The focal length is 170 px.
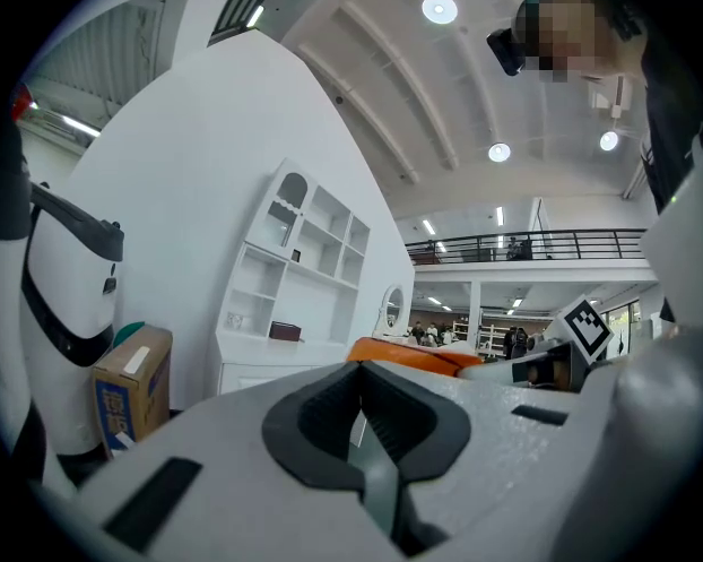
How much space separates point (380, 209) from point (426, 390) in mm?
2407

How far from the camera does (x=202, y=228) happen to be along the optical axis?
2.832 ft

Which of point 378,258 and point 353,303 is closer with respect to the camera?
point 353,303

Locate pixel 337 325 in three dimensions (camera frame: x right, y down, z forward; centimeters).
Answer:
(-13.4, 41.7, 158.2)

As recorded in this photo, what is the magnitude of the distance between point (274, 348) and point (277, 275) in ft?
1.582

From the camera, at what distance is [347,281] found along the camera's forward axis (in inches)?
63.53

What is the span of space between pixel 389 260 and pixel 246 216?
183.0cm

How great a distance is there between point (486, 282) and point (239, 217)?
4.551 m

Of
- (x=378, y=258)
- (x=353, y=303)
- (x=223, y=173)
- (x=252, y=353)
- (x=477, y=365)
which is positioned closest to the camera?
(x=477, y=365)

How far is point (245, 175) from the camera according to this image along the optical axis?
1.014m

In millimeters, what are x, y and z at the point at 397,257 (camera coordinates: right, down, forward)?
(700, -364, 2540)

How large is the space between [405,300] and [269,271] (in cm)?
214.7

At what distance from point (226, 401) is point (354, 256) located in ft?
5.230

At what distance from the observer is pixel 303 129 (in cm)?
129.4

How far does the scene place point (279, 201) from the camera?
98.2cm

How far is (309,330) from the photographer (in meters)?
1.446

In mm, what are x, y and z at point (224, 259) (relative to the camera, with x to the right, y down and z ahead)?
(-828, -137, 967)

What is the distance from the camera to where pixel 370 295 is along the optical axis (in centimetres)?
202.0

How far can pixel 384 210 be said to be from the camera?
2296 mm

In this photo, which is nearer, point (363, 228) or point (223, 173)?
point (223, 173)

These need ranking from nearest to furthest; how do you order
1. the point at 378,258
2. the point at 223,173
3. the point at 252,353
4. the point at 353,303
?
the point at 252,353, the point at 223,173, the point at 353,303, the point at 378,258

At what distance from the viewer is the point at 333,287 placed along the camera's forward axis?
1650mm

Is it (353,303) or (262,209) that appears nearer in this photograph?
(262,209)
